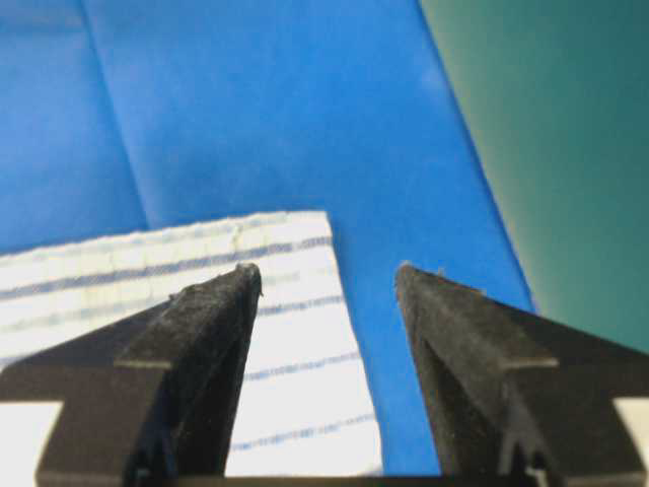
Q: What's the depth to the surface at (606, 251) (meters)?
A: Somewhere near 0.347 meters.
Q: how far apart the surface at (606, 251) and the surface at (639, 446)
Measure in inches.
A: Estimated: 11.6 inches.
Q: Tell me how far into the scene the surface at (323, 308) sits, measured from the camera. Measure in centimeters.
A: Close to 30.2 centimeters.
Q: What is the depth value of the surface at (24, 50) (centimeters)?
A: Roughly 32.1 centimeters.
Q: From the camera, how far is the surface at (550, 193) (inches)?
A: Maybe 14.0 inches.
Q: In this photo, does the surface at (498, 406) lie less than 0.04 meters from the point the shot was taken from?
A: No
